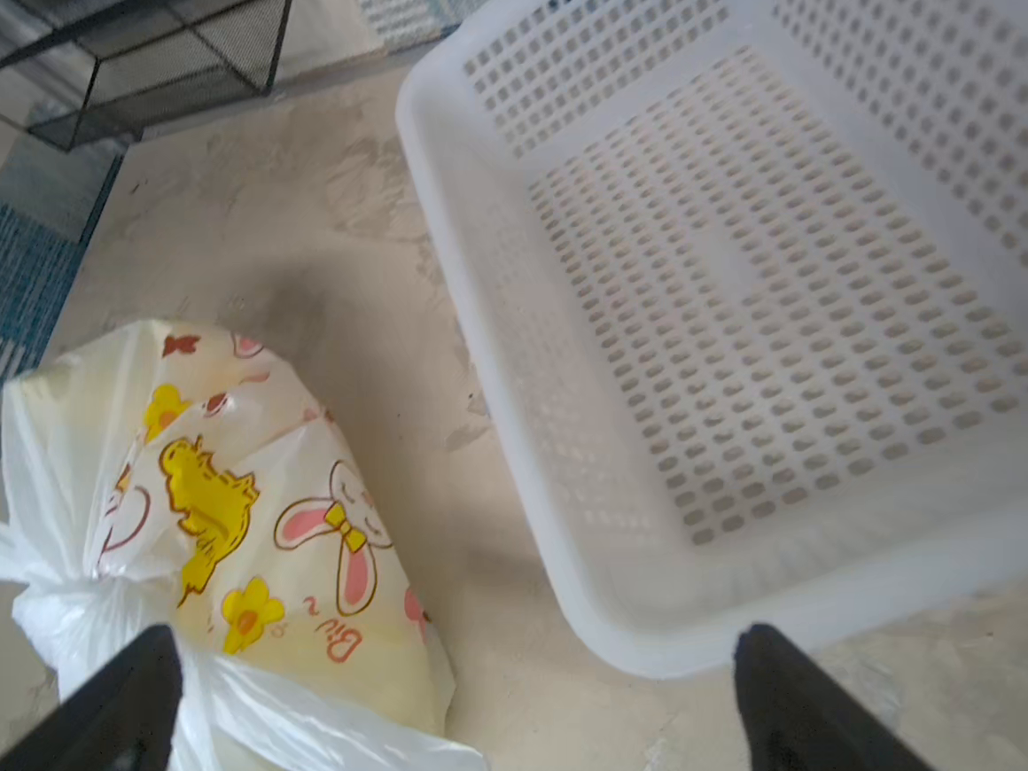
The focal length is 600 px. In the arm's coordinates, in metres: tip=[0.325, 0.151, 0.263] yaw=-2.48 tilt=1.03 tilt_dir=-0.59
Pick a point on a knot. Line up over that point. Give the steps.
Knot: at (78, 600)
Spot straight below the gripper: (657, 672)
Offset right in the image ≈ -0.214 m
Offset up in the image ≈ 0.022 m
Image right, in the arm's axes = (cos(yaw), sin(yaw)) = (cos(-2.48), sin(-2.48)) = (-0.789, -0.614)
Image up, in the arm's axes = (-sin(yaw), cos(yaw)) = (0.614, -0.789)
Move = offset right × image right + offset up × image up = -0.214 × (-0.789, -0.614) + 0.022 × (0.614, -0.789) = (0.182, 0.114) m
Goal = tip + move = (0.325, 0.151) + (0.182, 0.114) = (0.507, 0.265) m
Distance to move = √(0.182² + 0.114²) = 0.215 m
Lined up already (within 0.02 m)? 0.215 ≥ 0.02, so no
